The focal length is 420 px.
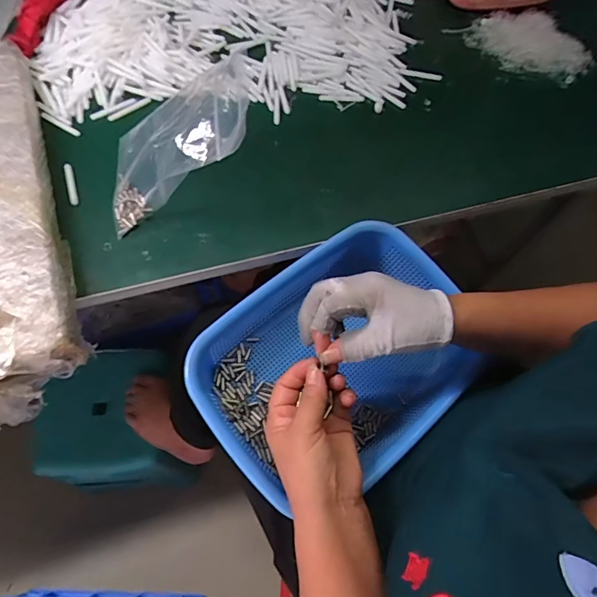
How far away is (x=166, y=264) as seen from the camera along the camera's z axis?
0.453 metres

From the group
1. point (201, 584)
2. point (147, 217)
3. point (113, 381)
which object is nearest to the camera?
point (147, 217)

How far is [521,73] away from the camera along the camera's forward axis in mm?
596

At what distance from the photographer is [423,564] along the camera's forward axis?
0.808 ft

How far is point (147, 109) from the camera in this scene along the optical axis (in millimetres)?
550

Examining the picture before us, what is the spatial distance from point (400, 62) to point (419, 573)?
0.598 m

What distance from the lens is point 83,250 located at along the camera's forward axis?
459mm

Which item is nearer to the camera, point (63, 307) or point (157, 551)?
point (63, 307)

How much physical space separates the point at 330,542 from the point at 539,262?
1.256 metres

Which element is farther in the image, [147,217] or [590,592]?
[147,217]

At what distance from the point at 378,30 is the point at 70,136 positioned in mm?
444

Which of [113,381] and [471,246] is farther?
[471,246]

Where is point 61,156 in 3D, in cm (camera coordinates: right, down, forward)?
(-28.3, -16.9, 50.6)

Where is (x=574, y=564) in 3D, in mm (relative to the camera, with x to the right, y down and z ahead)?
(106, 103, 164)

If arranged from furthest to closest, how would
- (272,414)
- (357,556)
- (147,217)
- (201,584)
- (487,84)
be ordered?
(201,584), (487,84), (147,217), (272,414), (357,556)

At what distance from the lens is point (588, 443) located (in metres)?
0.232

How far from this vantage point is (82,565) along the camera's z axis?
3.078 ft

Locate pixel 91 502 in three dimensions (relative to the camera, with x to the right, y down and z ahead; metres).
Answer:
(-0.488, 0.481, 1.001)

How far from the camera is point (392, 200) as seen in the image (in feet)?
2.105

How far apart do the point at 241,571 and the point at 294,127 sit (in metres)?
0.909

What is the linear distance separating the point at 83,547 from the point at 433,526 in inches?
38.89

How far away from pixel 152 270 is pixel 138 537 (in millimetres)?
783

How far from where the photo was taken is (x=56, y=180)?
48.9 centimetres
